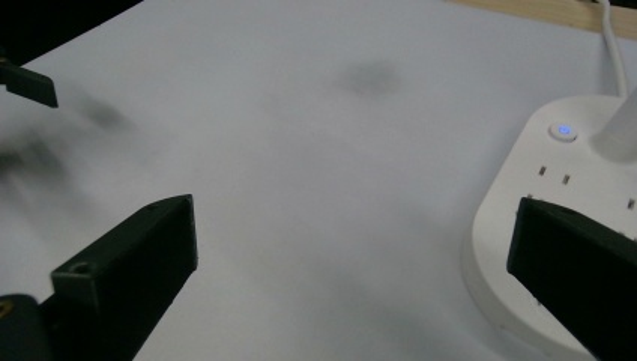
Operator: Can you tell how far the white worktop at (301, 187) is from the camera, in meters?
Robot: 0.255 metres
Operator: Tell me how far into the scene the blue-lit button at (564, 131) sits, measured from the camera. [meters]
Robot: 0.209 metres
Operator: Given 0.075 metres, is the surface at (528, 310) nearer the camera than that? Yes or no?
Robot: no
